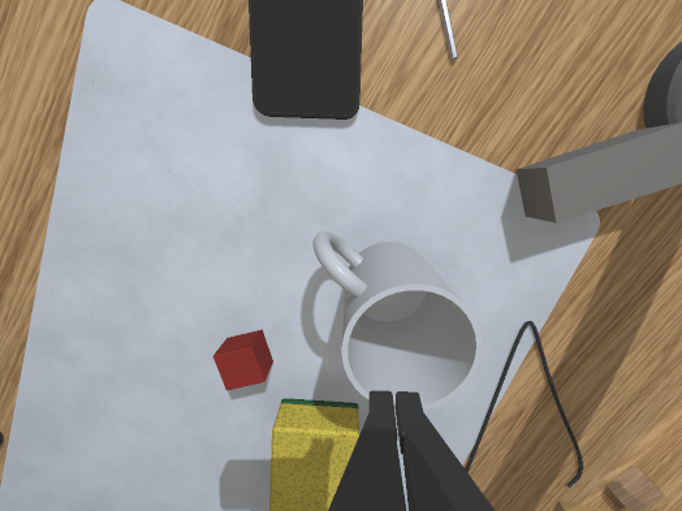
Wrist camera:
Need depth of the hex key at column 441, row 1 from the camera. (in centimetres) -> 21.4 centimetres
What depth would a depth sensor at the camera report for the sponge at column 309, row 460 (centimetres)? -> 25.9 centimetres
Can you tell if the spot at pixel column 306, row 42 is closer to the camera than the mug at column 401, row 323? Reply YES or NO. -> YES
